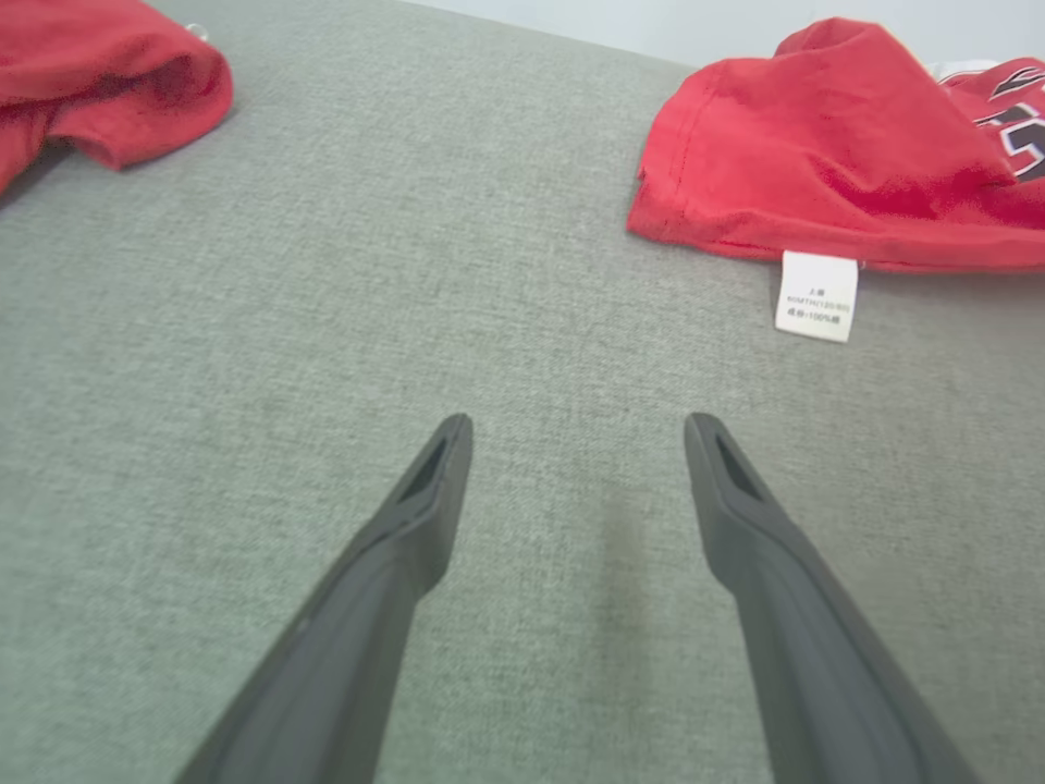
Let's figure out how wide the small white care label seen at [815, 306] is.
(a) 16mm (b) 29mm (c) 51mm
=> b
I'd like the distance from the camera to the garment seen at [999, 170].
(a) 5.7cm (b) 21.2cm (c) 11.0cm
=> b
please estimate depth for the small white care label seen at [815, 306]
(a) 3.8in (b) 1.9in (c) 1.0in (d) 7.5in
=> d
